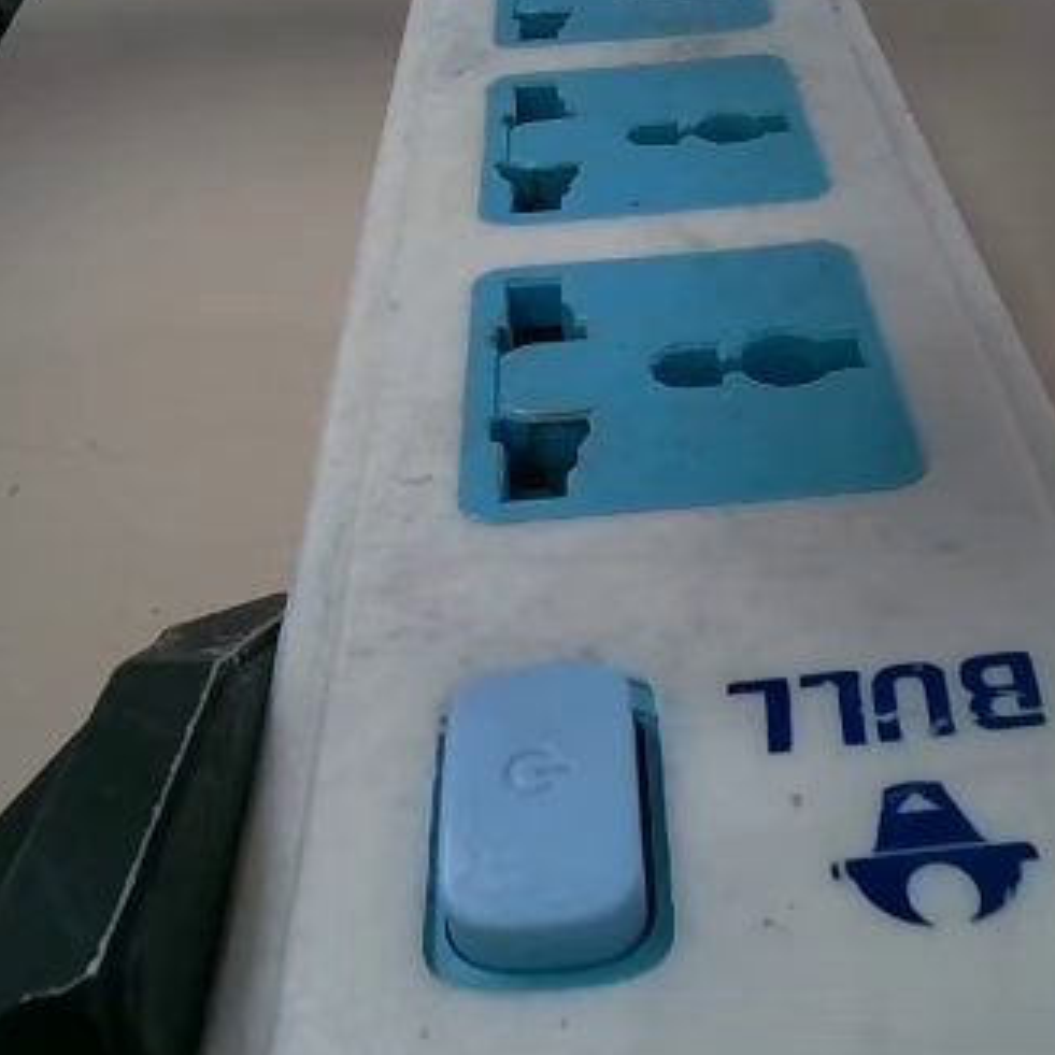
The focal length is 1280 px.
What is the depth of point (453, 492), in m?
0.085
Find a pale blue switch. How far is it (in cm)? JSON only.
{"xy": [537, 830], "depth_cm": 6.4}
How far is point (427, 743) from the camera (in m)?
0.071
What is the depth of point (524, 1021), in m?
0.061
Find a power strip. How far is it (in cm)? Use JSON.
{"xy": [717, 611], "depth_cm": 7.6}
